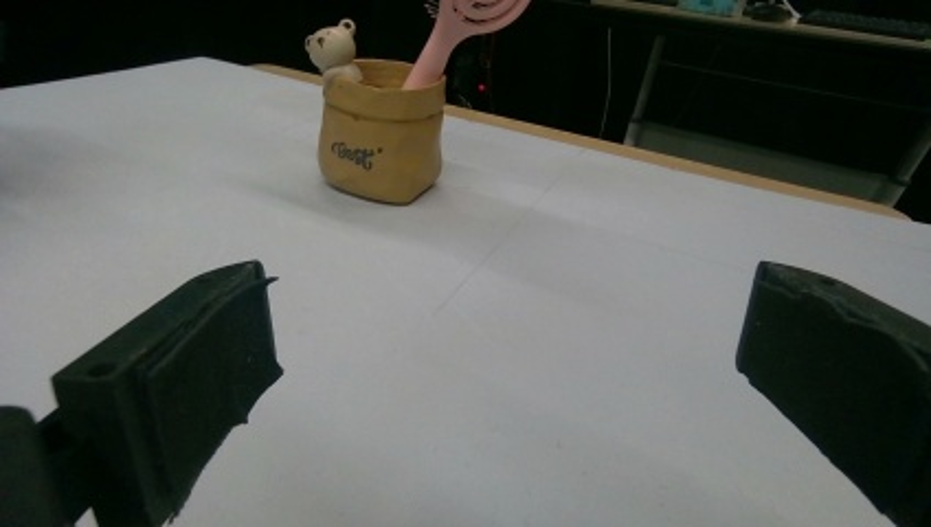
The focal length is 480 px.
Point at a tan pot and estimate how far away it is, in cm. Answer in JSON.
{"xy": [378, 159], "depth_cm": 29.9}
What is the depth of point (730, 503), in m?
0.16
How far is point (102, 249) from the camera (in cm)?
25.2
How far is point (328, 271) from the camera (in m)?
0.25
